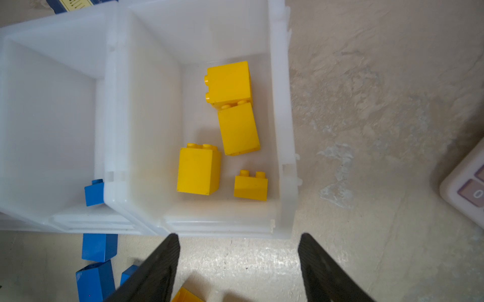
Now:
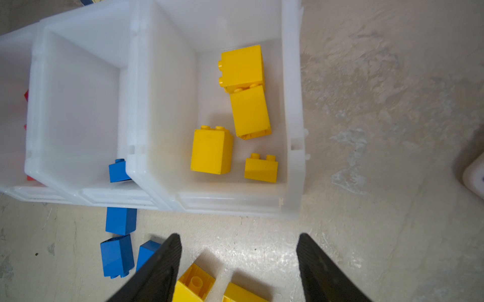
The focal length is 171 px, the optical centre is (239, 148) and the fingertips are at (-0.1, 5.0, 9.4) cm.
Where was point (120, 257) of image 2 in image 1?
[99, 286]
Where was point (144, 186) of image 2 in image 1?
[124, 214]
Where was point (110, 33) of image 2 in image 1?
[84, 44]
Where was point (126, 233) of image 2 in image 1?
[106, 260]
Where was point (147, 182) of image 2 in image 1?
[128, 210]
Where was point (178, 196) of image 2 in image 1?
[163, 221]
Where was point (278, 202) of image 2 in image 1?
[270, 223]
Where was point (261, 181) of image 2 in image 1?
[251, 199]
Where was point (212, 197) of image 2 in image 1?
[201, 220]
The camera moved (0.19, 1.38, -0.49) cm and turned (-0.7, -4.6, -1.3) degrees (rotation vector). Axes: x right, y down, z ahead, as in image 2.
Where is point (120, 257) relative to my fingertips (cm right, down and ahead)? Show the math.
Same point in image 1: (99, 286)
Lens distortion: small, but non-square pixels can throw off triangulation
Depth: about 21.1 cm
Right of the camera: about -14.8 cm
Down from the camera: about 12.8 cm
From the fingertips = (right, down, depth) - fingertips = (-14.8, 12.8, 21.1) - (-0.1, 5.0, 9.4) = (-14.7, 7.8, 11.7) cm
Between the fingers? no
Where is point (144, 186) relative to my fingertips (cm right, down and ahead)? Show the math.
Same point in image 1: (124, 214)
Lens distortion: small
Without the rotation = (124, 214) rotated by (0.7, 4.6, 1.3) degrees = (142, 206)
Parallax in y = 206 - 186 = 20 px
Pixels from centre = 206 - 148 = 58 px
Depth = (focal length * move down - pixels from centre * move ahead) / parallax = (171 * 1.38 - 58 * (-0.49)) / 20 = (235.98 - (-28.42)) / 20 = 264.4 / 20 = 13.2 cm
Right of the camera: about -7.4 cm
Down from the camera: about 2.7 cm
From the fingertips = (right, down, depth) - fingertips = (-7.4, 2.7, 13.2) - (-0.1, 5.0, 9.4) = (-7.3, -2.3, 3.8) cm
Between the fingers? no
